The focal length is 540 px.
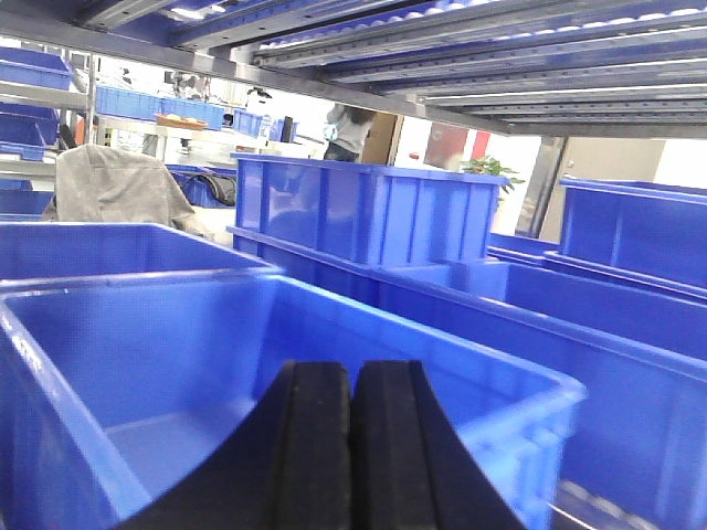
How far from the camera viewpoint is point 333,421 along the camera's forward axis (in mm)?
94

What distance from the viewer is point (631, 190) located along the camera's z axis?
975mm

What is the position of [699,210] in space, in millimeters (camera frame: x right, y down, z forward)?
(583, -49, 888)

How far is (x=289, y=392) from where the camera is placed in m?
0.102

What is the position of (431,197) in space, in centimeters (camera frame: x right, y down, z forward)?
(14.9, -7.1, 88.9)

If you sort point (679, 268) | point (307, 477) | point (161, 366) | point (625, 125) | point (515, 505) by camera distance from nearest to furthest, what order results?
point (307, 477)
point (515, 505)
point (161, 366)
point (679, 268)
point (625, 125)

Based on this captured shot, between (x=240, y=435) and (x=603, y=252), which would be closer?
(x=240, y=435)

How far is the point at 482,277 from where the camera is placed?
0.942 m

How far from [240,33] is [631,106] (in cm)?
76.4

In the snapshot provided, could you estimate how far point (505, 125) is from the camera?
1.499 meters

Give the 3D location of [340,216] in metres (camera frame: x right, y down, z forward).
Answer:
(0.001, -0.038, 0.866)

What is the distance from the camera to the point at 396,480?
79mm

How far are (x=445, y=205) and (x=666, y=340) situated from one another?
0.377 m

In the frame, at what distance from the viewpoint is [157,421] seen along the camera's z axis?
594 mm

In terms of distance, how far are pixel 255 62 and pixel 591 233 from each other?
2.326 feet

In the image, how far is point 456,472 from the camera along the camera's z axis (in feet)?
0.269

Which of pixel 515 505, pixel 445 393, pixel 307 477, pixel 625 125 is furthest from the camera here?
pixel 625 125

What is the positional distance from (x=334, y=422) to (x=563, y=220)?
42.57 inches

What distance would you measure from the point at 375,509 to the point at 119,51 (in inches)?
35.54

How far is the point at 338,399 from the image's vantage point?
101 mm

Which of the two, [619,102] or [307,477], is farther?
[619,102]

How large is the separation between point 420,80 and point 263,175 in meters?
0.375

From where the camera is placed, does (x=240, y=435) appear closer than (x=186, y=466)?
Yes
